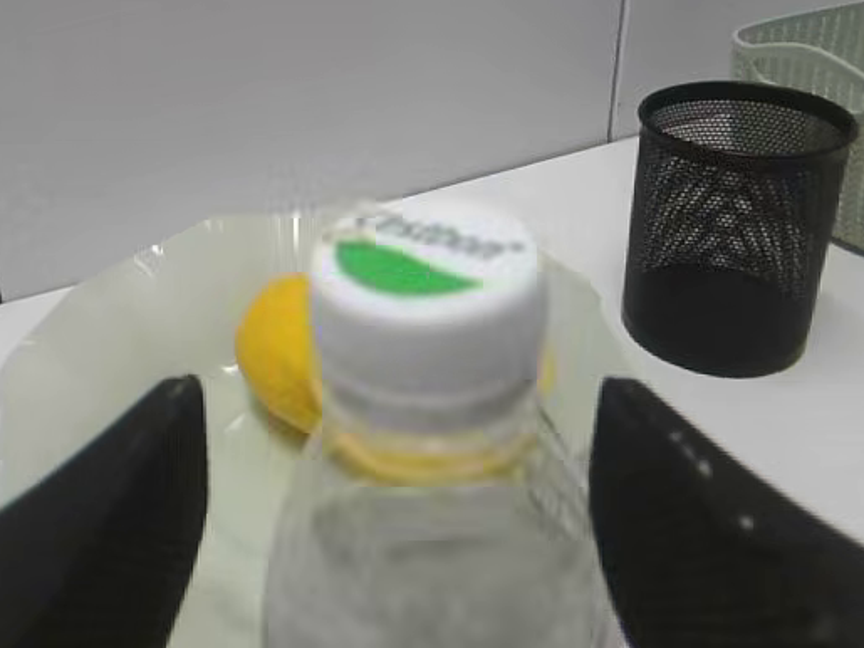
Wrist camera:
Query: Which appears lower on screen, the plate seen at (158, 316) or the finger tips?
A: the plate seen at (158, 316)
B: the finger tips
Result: B
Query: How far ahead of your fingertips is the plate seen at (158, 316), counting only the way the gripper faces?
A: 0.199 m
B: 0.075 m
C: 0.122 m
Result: A
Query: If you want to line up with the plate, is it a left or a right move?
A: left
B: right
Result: A
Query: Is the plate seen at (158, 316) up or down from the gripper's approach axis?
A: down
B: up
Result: A
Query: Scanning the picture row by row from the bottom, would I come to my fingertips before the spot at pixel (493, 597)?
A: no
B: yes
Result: A
